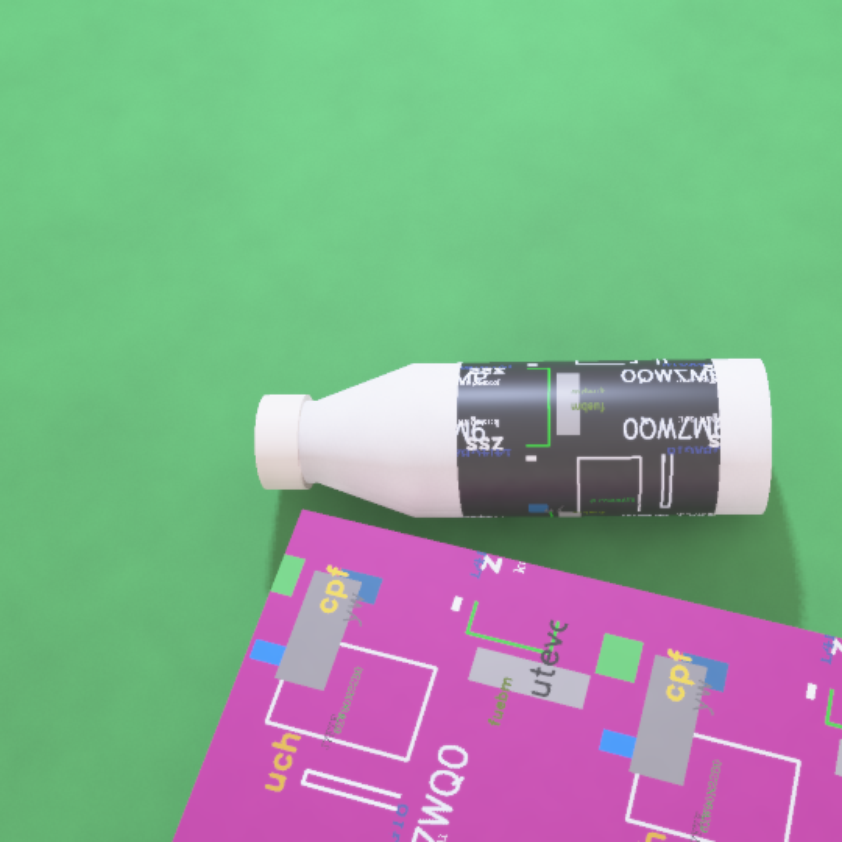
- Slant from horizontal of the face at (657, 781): 0°
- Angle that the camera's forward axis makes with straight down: 29°
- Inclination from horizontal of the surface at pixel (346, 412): 21°
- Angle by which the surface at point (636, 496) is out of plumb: 15°
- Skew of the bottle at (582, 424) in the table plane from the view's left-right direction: 3°
